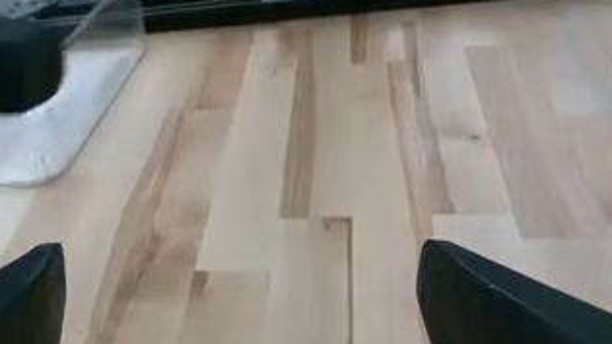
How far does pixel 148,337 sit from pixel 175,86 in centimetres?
26.2
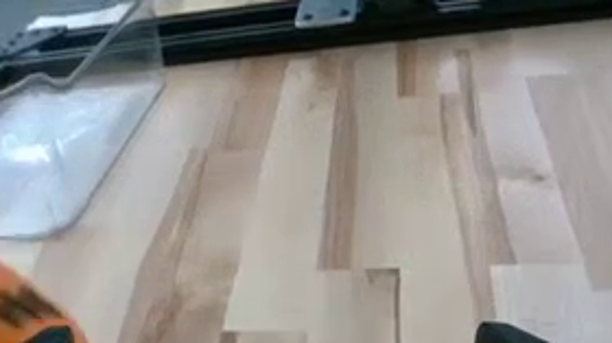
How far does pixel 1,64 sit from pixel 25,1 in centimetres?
7.4
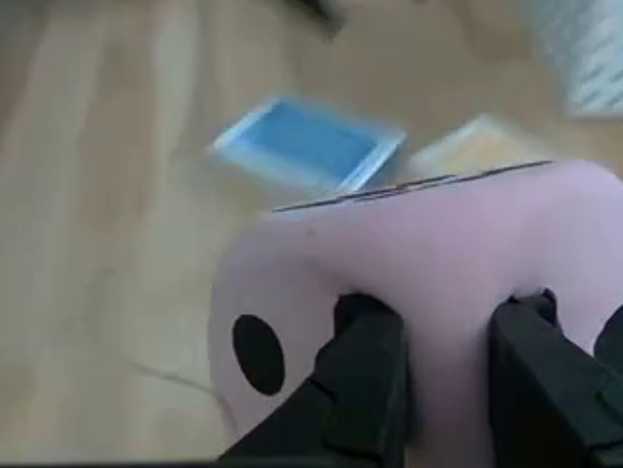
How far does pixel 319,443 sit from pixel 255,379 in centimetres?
7.0
